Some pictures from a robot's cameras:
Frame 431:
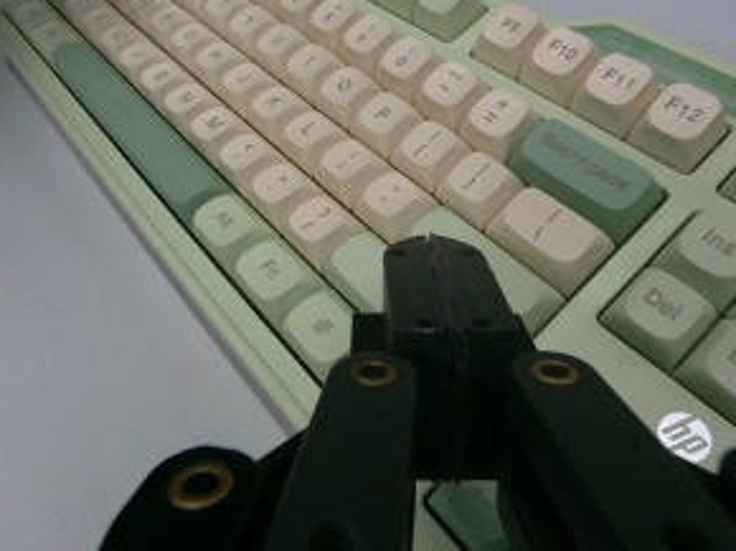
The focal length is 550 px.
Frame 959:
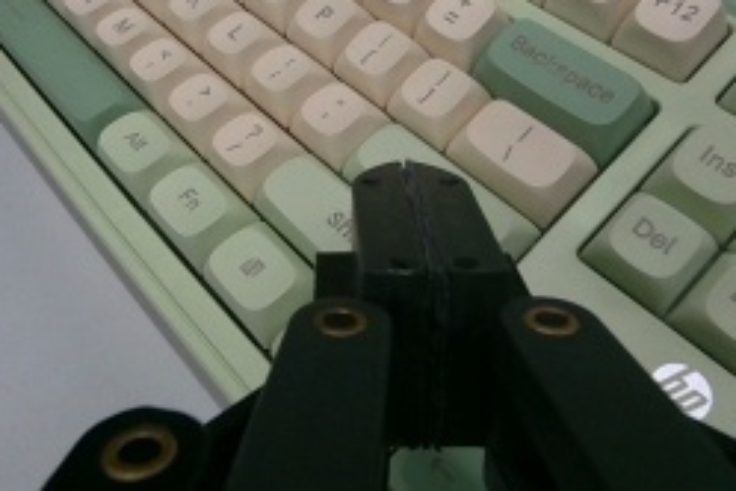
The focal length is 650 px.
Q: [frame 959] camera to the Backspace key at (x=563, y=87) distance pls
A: Around 13.5 cm.
